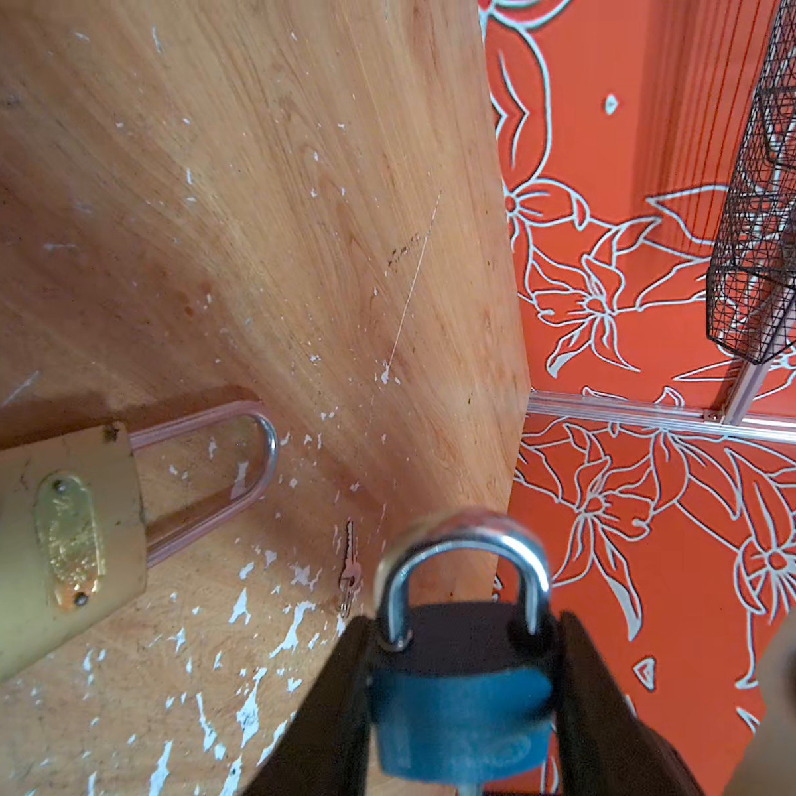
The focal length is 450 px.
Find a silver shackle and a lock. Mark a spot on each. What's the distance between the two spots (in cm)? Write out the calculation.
Silver shackle: at (477, 529), depth ≈ 7.3 cm
Lock: at (464, 661), depth ≈ 8.0 cm
Gap in the image plane ≈ 2.5 cm
Depth gap = 8.0 − 7.3 = 0.7 cm
Distance = √(gap in the image plane² + depth gap²) = √(2.5² + 0.7²) = 2.6 cm
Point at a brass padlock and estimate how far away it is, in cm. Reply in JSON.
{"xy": [34, 554], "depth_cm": 11.7}
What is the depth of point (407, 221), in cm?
34.1
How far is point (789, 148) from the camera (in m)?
0.487
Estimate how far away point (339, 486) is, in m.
0.281
